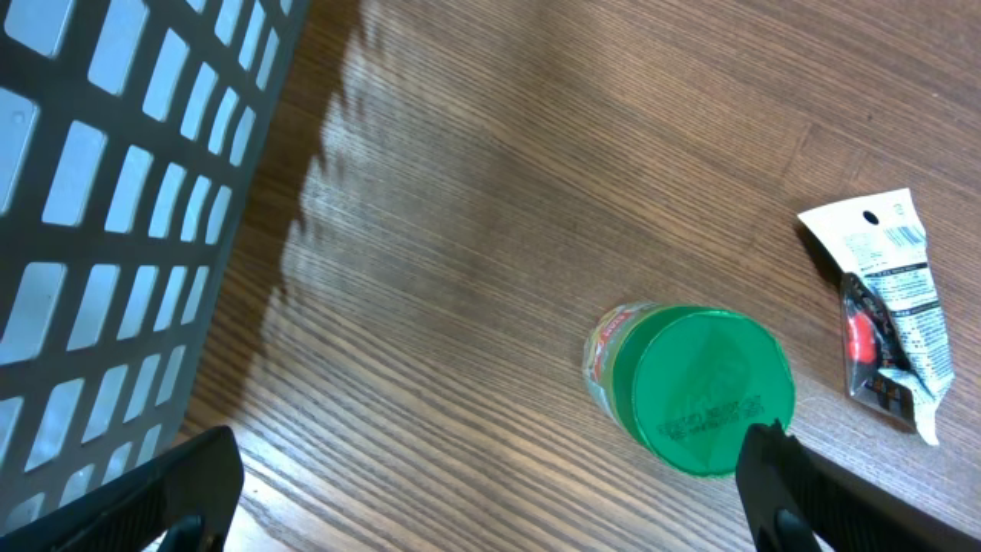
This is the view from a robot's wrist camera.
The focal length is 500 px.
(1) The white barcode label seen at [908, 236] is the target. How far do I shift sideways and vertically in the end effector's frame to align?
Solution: Move the gripper 22.8 centimetres right and 2.6 centimetres down.
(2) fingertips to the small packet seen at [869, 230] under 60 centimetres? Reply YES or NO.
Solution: YES
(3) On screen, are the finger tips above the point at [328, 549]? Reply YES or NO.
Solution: YES.
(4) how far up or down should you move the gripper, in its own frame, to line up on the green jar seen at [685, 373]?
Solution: The TCP, moving up or down in the tool frame to center on the green jar seen at [685, 373], needs to go 4.5 centimetres down.
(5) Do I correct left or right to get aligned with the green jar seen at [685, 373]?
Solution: Right for the green jar seen at [685, 373].
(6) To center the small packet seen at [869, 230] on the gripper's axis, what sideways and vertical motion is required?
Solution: The alignment correction needed for the small packet seen at [869, 230] in the gripper's frame is 20.5 centimetres right and 2.2 centimetres down.
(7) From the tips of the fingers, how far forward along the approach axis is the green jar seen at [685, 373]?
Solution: 8.5 centimetres more.
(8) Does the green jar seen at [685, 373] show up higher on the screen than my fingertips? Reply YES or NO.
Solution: YES.
